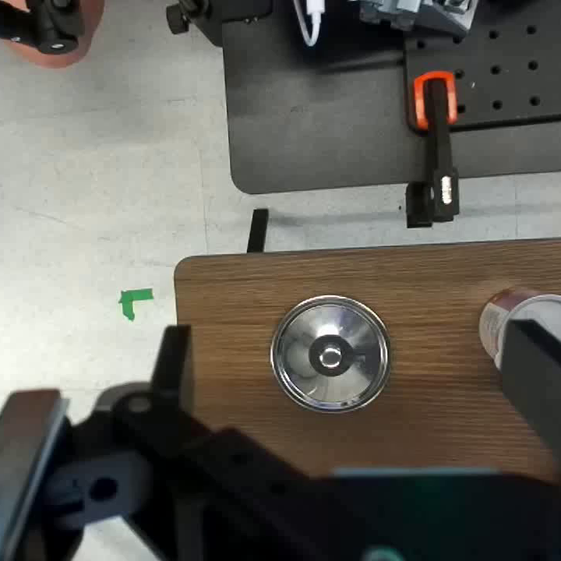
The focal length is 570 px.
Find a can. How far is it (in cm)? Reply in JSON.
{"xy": [559, 312], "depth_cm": 39.3}
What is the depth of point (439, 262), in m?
0.465
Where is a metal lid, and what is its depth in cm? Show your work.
Location: (331, 361)
Opposite edges: (271, 353), (389, 353)
Size in pixels = 389 - 271 = 118 px
Real size ≈ 9.9 cm
Depth = focal length × real size / size in pixels = 570 × 9.9 / 118 = 47.8 cm
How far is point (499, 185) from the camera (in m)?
1.122
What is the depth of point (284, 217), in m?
1.247
